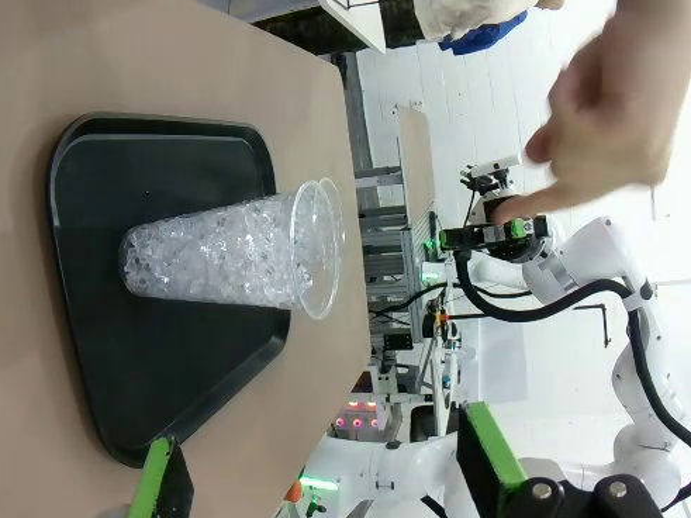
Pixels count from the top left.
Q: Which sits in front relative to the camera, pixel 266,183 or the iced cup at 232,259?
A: The iced cup at 232,259 is closer to the camera.
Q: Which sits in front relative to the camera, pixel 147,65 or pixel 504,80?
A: Pixel 147,65 is closer to the camera.
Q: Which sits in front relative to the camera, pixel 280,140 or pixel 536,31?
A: Pixel 280,140 is closer to the camera.
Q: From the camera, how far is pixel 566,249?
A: Somewhere near 75.3 centimeters.
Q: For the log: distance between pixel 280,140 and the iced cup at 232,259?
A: My estimate is 37.8 centimeters.
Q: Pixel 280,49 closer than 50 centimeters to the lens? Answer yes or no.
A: no
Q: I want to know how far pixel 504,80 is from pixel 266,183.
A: Roughly 389.1 centimeters in a straight line.
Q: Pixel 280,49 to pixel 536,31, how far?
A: It comes to 383.7 centimeters.
